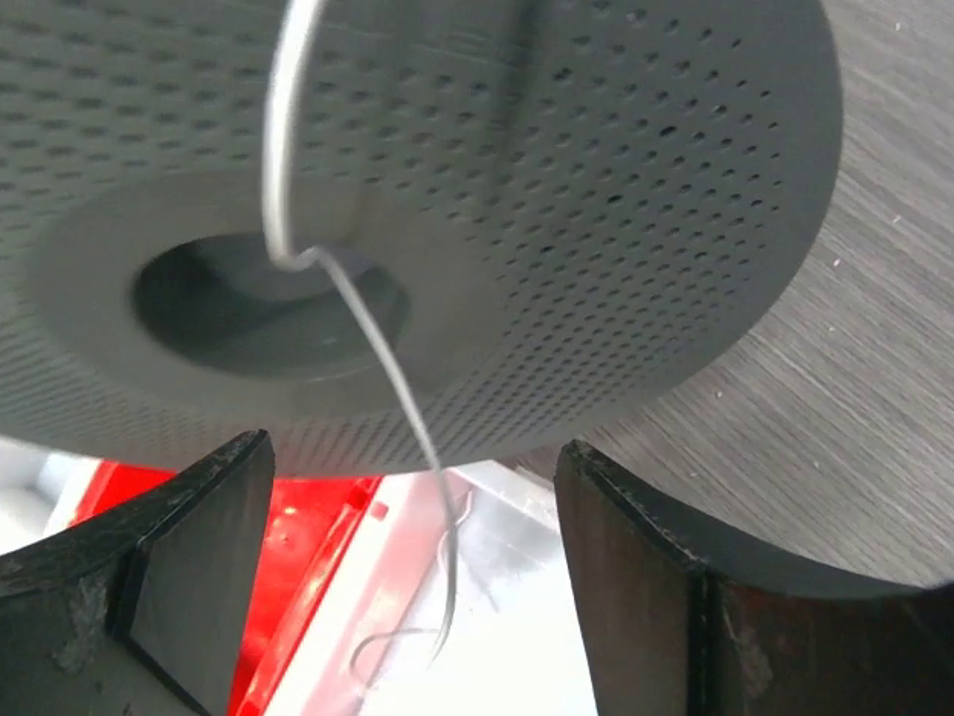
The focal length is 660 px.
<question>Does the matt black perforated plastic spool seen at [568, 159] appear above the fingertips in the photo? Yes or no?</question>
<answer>Yes.</answer>
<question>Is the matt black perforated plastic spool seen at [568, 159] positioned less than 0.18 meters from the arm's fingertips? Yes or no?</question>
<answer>Yes.</answer>
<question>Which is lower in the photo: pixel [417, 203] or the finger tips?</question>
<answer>The finger tips.</answer>
